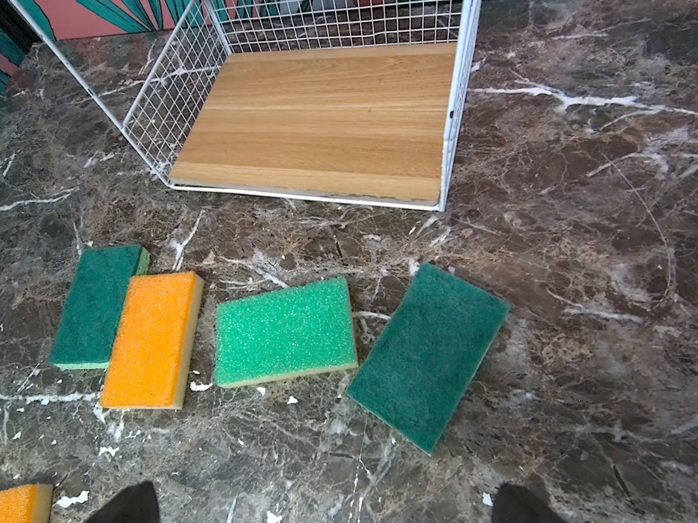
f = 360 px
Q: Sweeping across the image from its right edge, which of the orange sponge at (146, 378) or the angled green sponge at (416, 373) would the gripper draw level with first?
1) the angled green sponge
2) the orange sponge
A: 1
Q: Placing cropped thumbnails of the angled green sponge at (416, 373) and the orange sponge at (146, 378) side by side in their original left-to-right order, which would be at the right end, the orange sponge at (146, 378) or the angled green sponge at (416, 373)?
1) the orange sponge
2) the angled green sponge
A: 2
